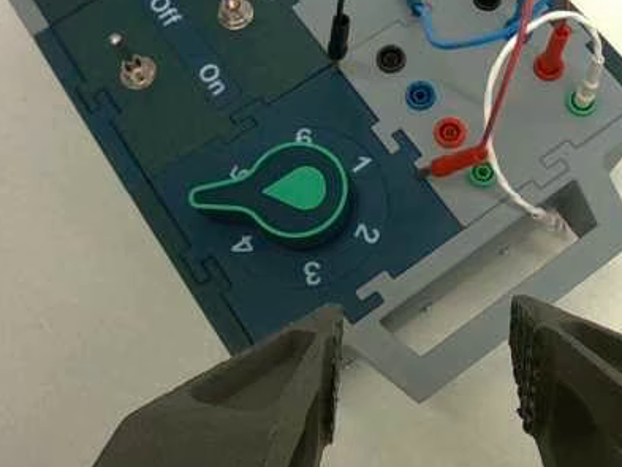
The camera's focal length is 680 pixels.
Estimate the distance between the camera and the spot at pixel (496, 181). (Unit: cm)
~28.6 cm

Estimate the distance between the camera and the top switch at (235, 11). (Unit: cm)
~32.0 cm

Estimate the distance between the camera and the spot at pixel (587, 247). (Unit: cm)
~27.3 cm

Estimate the distance between the camera and the green knob at (285, 195). (Unit: cm)
~27.6 cm

Estimate the distance between the camera and the spot at pixel (91, 352). (Unit: cm)
~38.1 cm

Estimate the distance between the camera and the spot at pixel (263, 122). (Unit: cm)
~30.9 cm

Tell me the distance between the camera and the spot at pixel (3, 333). (Unit: cm)
~39.1 cm

